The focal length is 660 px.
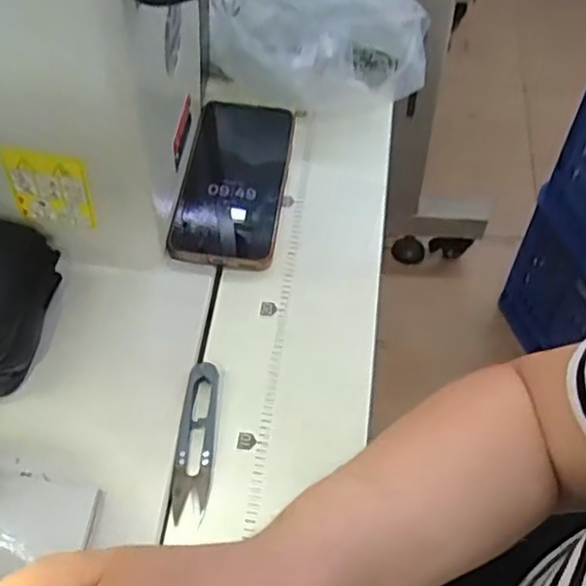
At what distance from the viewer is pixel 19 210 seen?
430 mm

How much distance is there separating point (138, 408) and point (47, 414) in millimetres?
56

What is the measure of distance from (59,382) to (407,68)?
1.270 ft

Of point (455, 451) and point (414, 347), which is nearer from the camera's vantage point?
point (455, 451)

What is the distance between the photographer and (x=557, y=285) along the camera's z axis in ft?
3.873

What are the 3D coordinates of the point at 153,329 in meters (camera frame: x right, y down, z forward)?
(-0.095, 0.026, 0.446)

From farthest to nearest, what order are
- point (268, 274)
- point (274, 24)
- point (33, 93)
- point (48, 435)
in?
point (274, 24) → point (268, 274) → point (48, 435) → point (33, 93)

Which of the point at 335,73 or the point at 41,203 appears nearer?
the point at 41,203

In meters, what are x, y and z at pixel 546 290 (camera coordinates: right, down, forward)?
(0.464, -0.001, 1.233)

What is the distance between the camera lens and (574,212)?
1.032 meters

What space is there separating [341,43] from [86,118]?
0.246m

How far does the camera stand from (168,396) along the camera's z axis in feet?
1.372

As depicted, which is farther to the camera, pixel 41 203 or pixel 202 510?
pixel 41 203

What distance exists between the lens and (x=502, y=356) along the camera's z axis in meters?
1.337

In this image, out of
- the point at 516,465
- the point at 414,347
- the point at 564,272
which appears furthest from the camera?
the point at 414,347

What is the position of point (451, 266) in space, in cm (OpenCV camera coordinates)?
(35.2, -5.3, 149.9)

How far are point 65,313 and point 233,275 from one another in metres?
0.119

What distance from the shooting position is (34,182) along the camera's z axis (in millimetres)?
408

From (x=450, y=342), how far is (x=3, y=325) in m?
1.057

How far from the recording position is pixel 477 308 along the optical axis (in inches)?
55.20

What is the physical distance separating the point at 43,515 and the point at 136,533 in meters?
0.054

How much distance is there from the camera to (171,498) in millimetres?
380

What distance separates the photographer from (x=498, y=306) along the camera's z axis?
140.0 cm
